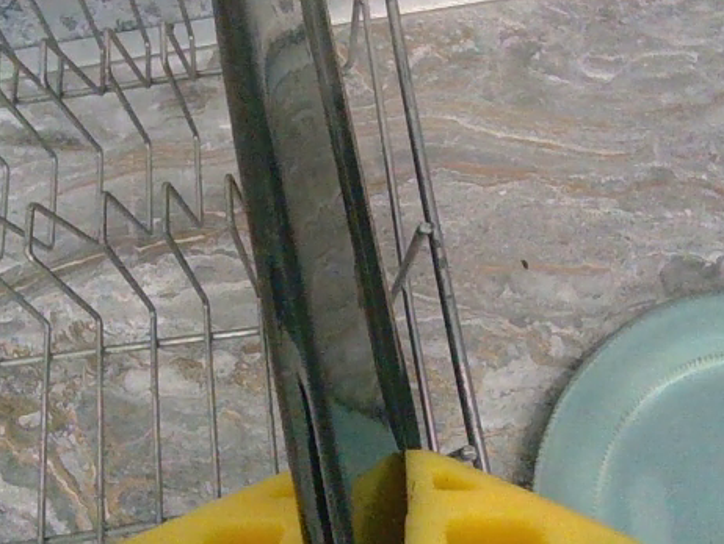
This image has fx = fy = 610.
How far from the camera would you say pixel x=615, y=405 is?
27.8 cm
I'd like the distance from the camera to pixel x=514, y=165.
33.5 cm
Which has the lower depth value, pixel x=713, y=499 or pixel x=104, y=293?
pixel x=713, y=499
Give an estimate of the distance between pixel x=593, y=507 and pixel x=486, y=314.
9.9 cm
